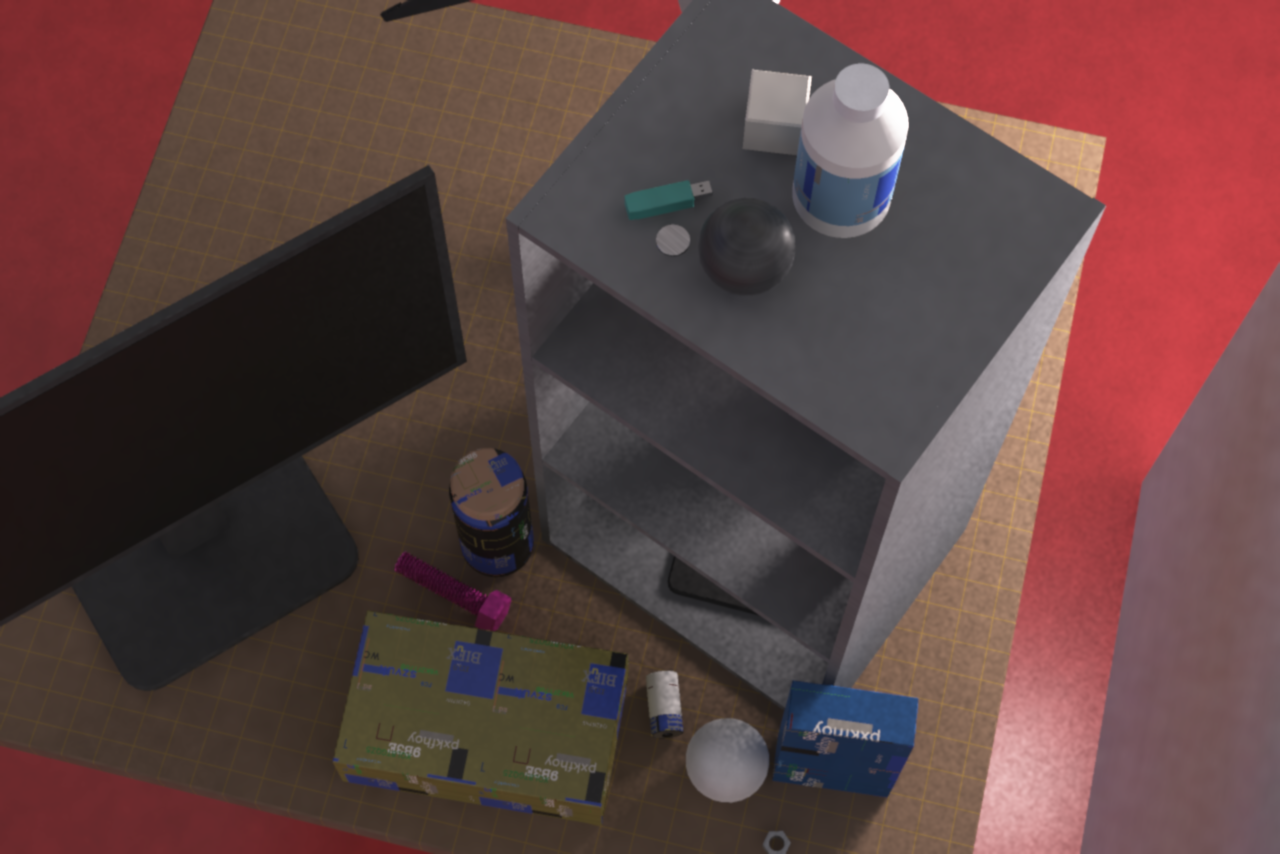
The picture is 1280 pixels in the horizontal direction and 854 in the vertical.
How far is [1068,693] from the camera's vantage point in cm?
258.5

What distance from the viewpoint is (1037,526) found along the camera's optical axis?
8.745 ft

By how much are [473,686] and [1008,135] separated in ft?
2.364

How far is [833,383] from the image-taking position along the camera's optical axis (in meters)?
1.242

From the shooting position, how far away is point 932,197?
4.226ft

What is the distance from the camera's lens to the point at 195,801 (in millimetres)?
2530

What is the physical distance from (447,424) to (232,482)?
8.67 inches

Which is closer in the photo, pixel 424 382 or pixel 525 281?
pixel 525 281

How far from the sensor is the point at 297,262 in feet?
4.848

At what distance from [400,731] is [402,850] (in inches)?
34.11

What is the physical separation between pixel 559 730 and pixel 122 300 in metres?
0.572

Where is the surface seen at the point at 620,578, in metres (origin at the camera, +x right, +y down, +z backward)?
(-0.016, 0.127, -1.797)

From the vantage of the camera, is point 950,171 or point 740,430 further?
point 740,430

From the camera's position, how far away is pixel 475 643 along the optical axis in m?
1.714

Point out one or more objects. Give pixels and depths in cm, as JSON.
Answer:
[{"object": "monitor", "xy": [217, 432], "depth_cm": 162.5}, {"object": "plug", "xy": [665, 199], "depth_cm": 127.4}]

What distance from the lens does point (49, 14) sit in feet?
9.649

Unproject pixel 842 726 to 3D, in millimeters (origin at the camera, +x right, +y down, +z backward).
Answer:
(150, 221, -1583)
